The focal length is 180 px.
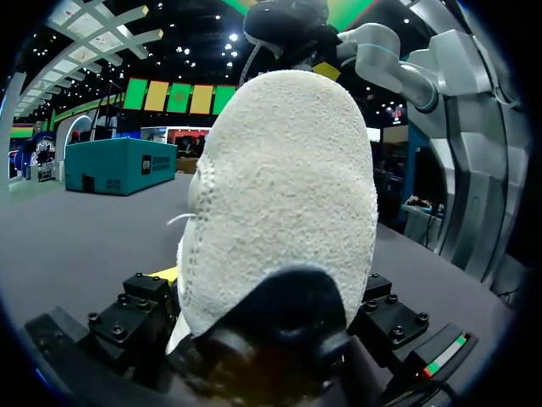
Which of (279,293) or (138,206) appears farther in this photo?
(138,206)

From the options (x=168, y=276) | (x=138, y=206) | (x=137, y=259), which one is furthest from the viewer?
(x=138, y=206)

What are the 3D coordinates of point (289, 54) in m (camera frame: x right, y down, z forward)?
(0.035, -0.212, 0.190)

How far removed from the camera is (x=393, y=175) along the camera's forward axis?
340.7 cm

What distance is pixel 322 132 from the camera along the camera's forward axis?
0.054m

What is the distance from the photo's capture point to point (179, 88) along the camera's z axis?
13.107 feet

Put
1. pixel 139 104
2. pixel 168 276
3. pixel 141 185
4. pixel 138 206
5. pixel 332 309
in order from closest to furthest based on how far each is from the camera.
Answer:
pixel 332 309
pixel 168 276
pixel 138 206
pixel 141 185
pixel 139 104

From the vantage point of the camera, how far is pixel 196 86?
4118 millimetres

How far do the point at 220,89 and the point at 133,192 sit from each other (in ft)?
17.016

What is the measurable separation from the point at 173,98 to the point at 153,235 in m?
5.500

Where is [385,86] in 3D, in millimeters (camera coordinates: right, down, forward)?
(333, -322, 329)

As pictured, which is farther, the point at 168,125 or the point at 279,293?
the point at 168,125

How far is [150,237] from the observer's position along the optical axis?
185mm

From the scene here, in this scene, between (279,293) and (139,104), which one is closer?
(279,293)

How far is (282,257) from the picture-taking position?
49 mm

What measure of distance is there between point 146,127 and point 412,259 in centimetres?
577.2

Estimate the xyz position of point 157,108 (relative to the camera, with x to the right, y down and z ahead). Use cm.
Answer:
(-314.0, -273.7, 399.7)

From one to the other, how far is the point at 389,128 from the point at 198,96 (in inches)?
206.72

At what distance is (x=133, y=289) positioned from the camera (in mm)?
56

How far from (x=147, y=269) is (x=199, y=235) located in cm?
12.8

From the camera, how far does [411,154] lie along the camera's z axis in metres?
1.643

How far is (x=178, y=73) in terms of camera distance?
3.823 metres

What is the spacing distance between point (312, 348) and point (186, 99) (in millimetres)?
5564
